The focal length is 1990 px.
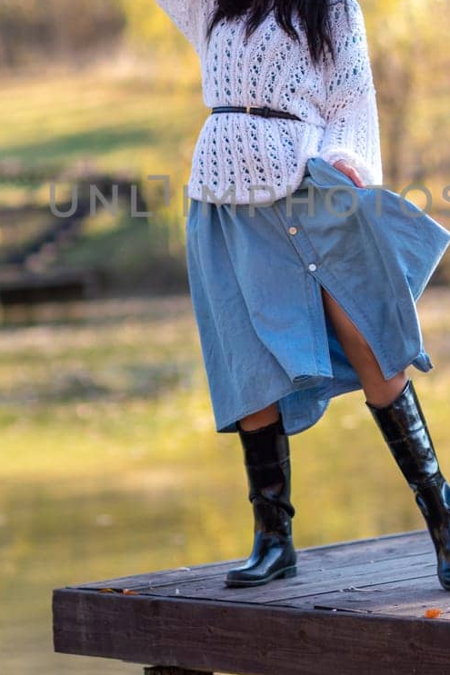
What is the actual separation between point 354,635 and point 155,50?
1970 centimetres

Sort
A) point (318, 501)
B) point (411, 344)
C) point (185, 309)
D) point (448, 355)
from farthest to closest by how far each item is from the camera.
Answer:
point (185, 309) → point (448, 355) → point (318, 501) → point (411, 344)

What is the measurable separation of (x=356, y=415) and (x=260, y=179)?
9222 millimetres

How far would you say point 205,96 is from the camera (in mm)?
4932

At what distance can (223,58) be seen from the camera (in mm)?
4704

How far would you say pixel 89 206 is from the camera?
27316mm

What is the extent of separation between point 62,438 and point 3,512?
2.66 m

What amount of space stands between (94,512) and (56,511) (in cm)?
27

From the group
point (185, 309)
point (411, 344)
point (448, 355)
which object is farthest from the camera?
point (185, 309)

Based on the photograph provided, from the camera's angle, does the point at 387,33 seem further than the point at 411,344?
Yes

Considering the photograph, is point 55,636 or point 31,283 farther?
point 31,283

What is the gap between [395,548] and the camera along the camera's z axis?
541cm

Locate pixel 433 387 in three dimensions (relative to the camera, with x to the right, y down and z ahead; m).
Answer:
(1.50, 0.36, 14.38)

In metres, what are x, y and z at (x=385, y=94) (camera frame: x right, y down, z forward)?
(1.95, -2.95, 24.06)

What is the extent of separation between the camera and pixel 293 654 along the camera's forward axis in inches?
181

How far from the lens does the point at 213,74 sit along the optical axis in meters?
4.73

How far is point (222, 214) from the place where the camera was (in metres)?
4.70

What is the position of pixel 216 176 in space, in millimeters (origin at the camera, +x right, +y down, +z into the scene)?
(-19, -375, 4646)

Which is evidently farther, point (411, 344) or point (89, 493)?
point (89, 493)

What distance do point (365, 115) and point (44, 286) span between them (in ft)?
64.6

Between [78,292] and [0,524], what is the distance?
14143mm

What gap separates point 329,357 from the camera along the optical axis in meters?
4.59

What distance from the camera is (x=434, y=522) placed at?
15.4 feet
